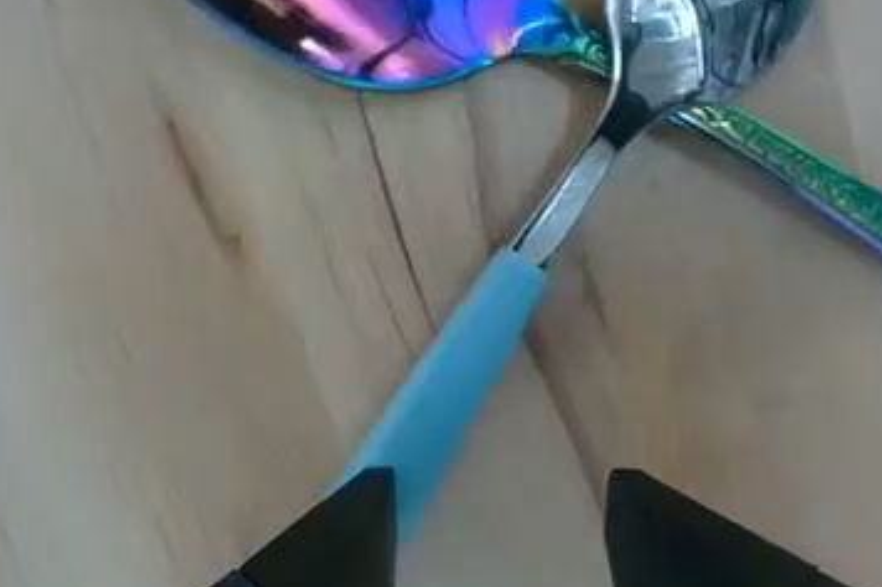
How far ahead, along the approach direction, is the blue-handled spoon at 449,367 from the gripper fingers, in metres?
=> 0.01 m
